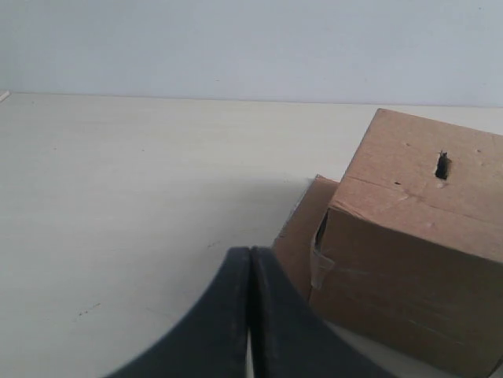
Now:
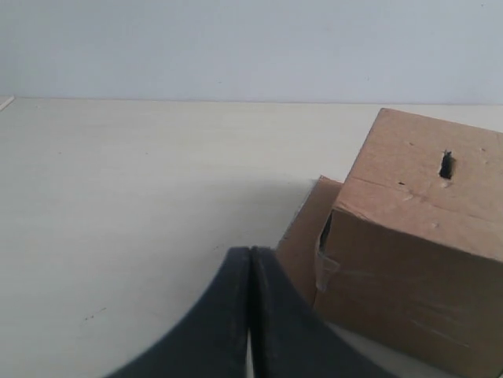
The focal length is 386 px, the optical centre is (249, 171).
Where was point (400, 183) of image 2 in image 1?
[396, 182]
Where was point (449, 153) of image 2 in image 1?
[444, 154]
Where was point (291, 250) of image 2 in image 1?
[286, 248]
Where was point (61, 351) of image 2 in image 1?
[55, 347]
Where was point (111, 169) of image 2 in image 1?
[108, 166]
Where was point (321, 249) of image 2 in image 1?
[316, 247]
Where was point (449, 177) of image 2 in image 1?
[444, 178]
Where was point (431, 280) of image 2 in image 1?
[425, 279]
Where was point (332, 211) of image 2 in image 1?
[328, 210]
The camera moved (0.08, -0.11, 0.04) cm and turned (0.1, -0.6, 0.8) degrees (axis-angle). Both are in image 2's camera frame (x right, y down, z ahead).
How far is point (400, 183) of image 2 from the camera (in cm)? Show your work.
Match in image 1: (396, 182)
Lens distortion: small
Corrected for the turn = (396, 182) rotated by (-0.1, 0.6, -0.8) degrees = (401, 181)
Parallax in y = 181 - 183 = -2 px, too small to triangulate
Estimated depth ≈ 25.1 cm
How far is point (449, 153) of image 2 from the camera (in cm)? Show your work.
Match in image 1: (444, 154)
Lens distortion: small
Corrected for the turn = (444, 154) rotated by (-0.1, 0.6, -0.8) degrees = (449, 152)
Parallax in y = 152 - 153 = -1 px, too small to triangulate
Estimated depth ≈ 27.4 cm
